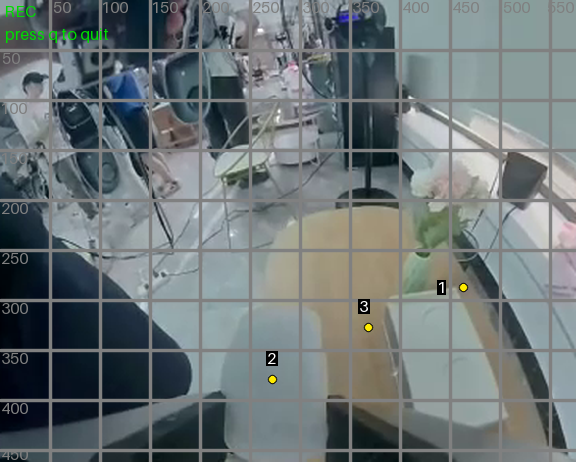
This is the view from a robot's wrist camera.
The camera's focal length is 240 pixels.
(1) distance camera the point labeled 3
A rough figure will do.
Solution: Roughly 0.48m.
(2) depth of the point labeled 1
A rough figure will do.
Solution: Roughly 0.50m.
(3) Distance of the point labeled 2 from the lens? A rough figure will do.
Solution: The depth is 0.09m.
